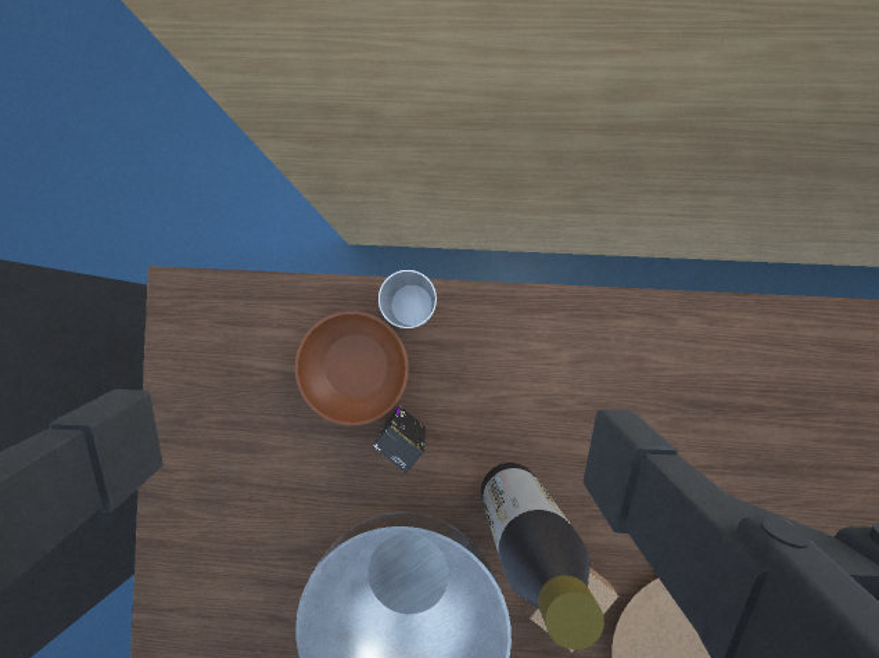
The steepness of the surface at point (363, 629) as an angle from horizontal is 42°.
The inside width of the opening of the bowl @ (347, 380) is 3.8 inches.
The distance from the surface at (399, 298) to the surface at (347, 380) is 3.6 inches.
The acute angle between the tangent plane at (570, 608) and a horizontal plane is 0°.
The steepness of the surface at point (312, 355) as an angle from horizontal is 44°.
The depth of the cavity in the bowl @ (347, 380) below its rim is 0.8 inches.
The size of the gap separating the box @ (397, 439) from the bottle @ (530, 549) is 2.9 inches.
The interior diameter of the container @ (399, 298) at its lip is 1.7 inches.
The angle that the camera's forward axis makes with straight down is 1°.
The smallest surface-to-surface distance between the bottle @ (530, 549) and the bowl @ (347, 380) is 4.3 inches.
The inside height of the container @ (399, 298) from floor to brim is 2.4 inches.
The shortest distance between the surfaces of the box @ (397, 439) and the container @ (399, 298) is 2.9 inches.
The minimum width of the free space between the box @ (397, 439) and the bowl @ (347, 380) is 0.2 inches.
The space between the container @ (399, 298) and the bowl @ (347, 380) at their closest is 0.2 inches.
